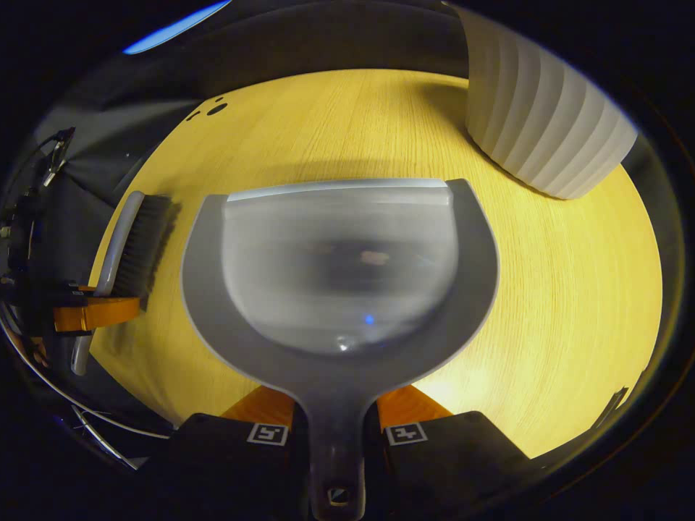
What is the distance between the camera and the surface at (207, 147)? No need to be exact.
Approx. 30 centimeters
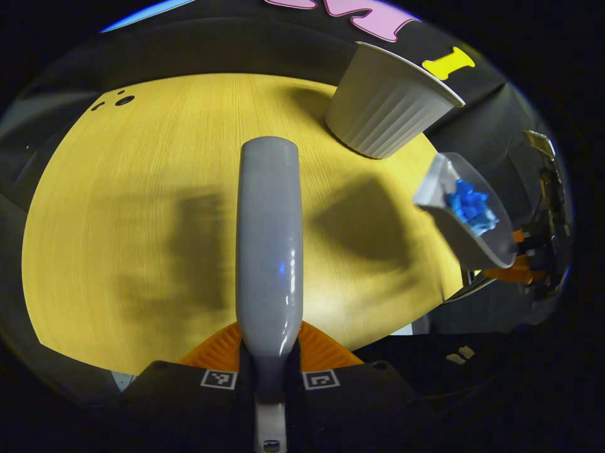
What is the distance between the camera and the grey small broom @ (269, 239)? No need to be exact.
Approx. 10 centimeters
